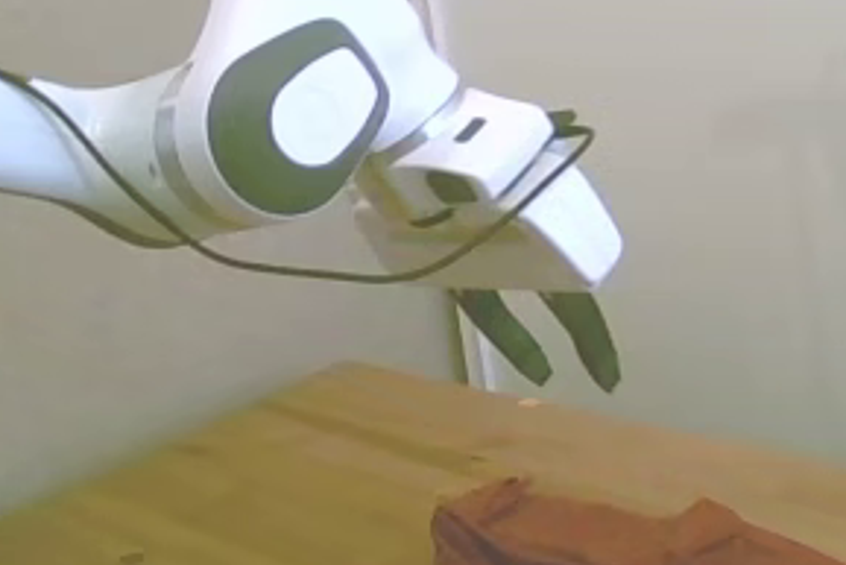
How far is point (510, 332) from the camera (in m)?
0.765
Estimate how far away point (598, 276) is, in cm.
64.2
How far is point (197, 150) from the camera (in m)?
0.563
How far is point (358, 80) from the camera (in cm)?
59.0
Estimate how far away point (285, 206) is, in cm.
57.7
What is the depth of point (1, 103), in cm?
58.6
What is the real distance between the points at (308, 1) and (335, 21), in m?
0.019
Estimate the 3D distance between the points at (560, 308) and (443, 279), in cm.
9.0
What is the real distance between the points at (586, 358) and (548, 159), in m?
0.144
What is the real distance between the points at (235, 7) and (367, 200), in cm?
18.9
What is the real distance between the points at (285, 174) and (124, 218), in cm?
13.5
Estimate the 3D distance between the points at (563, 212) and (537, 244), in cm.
3.3
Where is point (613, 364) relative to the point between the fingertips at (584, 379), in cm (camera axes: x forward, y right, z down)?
-3.5, 1.6, -1.4
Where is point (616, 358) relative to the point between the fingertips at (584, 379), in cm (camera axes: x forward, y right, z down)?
-3.4, 1.8, -1.7
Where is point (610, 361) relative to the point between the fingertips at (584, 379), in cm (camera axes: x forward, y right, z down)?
-3.8, 1.4, -1.6
